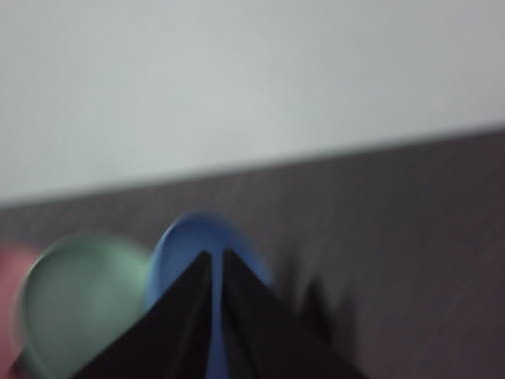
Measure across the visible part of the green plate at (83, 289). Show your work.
Actual size ~ 16.9 cm
Opposite edges: (24, 341), (137, 247)
Size in the image = sqrt((137 - 24)**2 + (341 - 247)**2) = 147 px
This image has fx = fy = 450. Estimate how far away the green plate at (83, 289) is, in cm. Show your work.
Depth = focal length * actual size / size in the image = 450 * 16.9 / 147 = 51.7 cm
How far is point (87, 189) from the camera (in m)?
1.019
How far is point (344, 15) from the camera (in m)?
0.702
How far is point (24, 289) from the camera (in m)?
0.450
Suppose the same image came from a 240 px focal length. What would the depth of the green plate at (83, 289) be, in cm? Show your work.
Depth = focal length * actual size / size in the image = 240 * 16.9 / 147 = 27.6 cm
